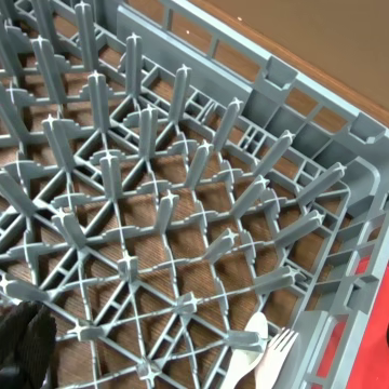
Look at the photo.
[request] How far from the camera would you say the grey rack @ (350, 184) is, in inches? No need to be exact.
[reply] approx. 14 in
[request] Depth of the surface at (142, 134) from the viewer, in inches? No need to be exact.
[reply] approx. 12 in
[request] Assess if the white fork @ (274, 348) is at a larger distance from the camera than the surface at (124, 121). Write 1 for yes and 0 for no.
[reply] 0
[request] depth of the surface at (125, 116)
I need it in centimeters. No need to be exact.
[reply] approx. 37 cm
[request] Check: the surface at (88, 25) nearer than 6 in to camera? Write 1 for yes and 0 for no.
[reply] 0
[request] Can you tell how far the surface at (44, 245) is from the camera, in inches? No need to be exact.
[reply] approx. 12 in
